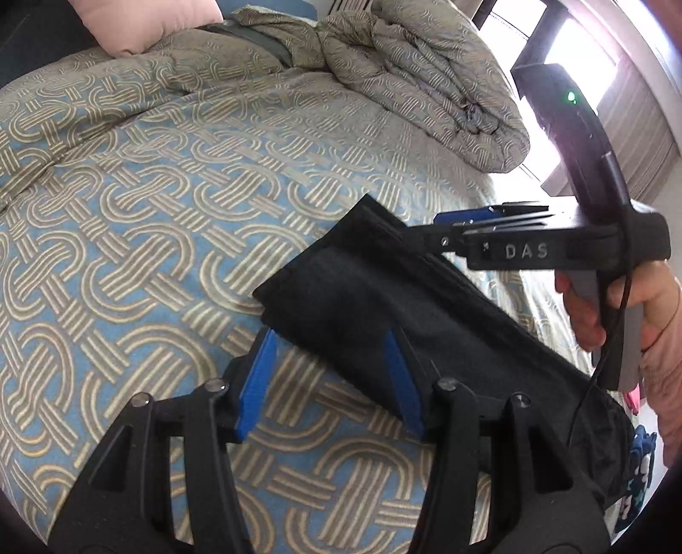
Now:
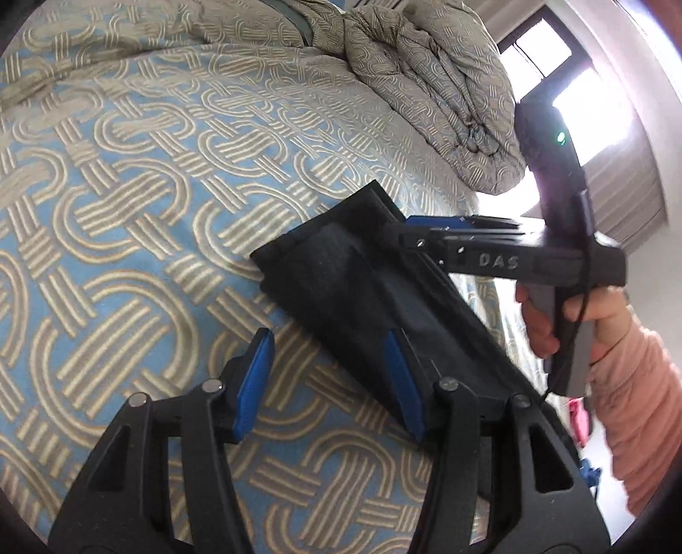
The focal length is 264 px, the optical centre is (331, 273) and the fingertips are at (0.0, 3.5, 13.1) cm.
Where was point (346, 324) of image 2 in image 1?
[347, 341]
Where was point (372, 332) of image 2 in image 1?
[374, 343]
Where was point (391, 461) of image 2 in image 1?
[408, 464]
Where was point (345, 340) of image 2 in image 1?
[349, 356]
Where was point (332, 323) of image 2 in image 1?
[334, 342]
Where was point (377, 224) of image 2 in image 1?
[372, 237]
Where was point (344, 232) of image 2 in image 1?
[338, 253]
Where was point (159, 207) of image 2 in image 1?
[168, 265]
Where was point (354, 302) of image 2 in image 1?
[352, 319]
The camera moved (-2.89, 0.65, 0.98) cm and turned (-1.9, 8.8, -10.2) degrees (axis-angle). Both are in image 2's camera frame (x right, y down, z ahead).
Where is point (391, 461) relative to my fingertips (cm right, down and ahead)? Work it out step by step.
Same point in image 1: (408, 464)
Lens distortion: noticeable, but triangulation still works here
Without the rotation = (408, 464) rotated by (1.9, -8.8, 10.2) degrees = (332, 454)
Parallax in x = 332 - 391 = -59 px
Pixels from centre = 332 - 331 = 1 px
Depth = (focal length * move right - pixels from centre * move ahead) / parallax = (264 * (-2.89) - 1 * 0.98) / (-59) = (-762.96 - 0.98) / (-59) = -763.94 / (-59) = 12.9 cm
Right of the camera: about 3.7 cm
Down from the camera: about 11.6 cm
Offset = (right, down, depth) - fingertips = (3.7, 11.6, 12.9) - (0.0, 3.5, 13.1) = (3.7, 8.1, -0.2) cm
If I closed now, would that point be between the fingertips? no
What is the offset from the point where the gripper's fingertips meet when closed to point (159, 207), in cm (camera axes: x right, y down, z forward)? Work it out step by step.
Same point in image 1: (168, 265)
Lens distortion: noticeable, but triangulation still works here
Without the rotation = (168, 265) rotated by (1.9, -8.8, 10.2) degrees = (111, 219)
Parallax in x = 111 - 159 = -48 px
Pixels from centre = 111 - 331 = -220 px
Depth = (focal length * move right - pixels from centre * move ahead) / parallax = (264 * (-2.89) - (-220) * 0.98) / (-48) = (-762.96 - (-215.6)) / (-48) = -547.36 / (-48) = 11.4 cm
Right of the camera: about -9.0 cm
Down from the camera: about -3.5 cm
Offset = (right, down, depth) - fingertips = (-9.0, -3.5, 11.4) - (0.0, 3.5, 13.1) = (-9.0, -7.0, -1.7) cm
If I closed now, would that point be between the fingertips? no
